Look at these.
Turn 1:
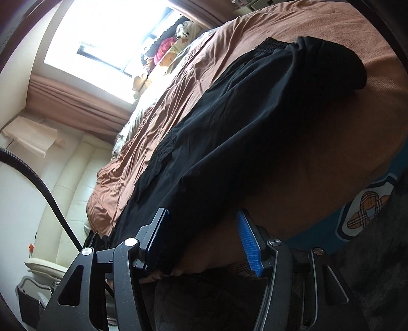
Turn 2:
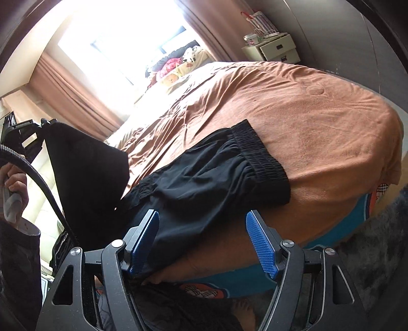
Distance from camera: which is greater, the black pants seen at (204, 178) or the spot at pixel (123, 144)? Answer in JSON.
{"answer": "spot at pixel (123, 144)"}
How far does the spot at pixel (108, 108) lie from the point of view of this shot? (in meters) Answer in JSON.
{"answer_m": 1.48}
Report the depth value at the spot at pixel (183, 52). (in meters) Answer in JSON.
{"answer_m": 1.40}
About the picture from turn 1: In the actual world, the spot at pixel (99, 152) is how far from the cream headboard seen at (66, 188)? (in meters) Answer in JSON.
{"answer_m": 0.65}
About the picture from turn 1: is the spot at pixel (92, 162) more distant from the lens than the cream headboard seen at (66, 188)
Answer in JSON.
{"answer": true}
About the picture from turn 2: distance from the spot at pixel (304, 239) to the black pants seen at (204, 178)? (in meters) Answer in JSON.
{"answer_m": 0.18}
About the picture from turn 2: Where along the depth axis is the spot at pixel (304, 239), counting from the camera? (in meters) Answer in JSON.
{"answer_m": 0.19}
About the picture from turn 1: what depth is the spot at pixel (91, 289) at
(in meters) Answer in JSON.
{"answer_m": 0.04}
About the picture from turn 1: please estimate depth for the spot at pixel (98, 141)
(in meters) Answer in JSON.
{"answer_m": 1.65}
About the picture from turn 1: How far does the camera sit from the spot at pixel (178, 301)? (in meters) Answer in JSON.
{"answer_m": 0.20}
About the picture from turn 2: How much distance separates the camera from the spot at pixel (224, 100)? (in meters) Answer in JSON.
{"answer_m": 0.54}
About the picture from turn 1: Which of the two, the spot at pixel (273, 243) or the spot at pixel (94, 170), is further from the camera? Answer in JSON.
{"answer": "spot at pixel (94, 170)"}
